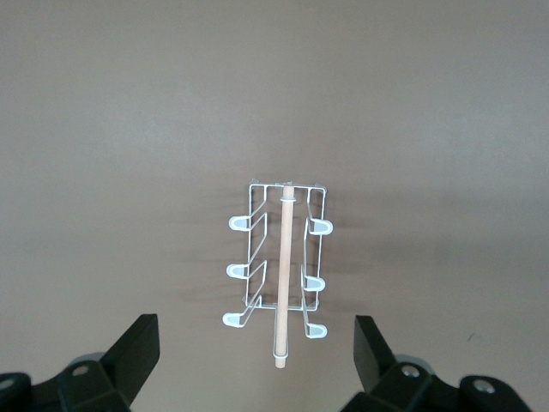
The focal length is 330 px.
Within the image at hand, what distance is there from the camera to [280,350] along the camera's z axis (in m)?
0.449

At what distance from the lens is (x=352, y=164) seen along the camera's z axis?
1.913 feet

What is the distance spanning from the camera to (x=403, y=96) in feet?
1.849

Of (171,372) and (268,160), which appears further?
(171,372)

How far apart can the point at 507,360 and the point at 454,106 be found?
1.597 ft

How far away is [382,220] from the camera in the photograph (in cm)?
59.6

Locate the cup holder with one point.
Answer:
[280,268]

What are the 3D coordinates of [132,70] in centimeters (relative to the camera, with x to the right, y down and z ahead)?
(-25.0, -24.0, 57.0)

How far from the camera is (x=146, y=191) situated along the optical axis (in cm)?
60.1

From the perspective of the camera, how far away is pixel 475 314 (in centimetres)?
61.7

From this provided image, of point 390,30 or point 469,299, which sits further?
point 469,299

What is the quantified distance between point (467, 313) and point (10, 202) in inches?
34.44

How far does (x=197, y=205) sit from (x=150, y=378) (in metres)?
0.366

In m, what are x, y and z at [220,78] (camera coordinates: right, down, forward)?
(-0.098, -0.225, 0.568)

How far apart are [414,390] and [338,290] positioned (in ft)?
1.763

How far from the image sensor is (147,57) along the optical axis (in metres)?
0.566

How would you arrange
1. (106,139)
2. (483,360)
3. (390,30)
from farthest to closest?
(483,360) → (106,139) → (390,30)

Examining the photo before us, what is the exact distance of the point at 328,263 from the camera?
2.006ft
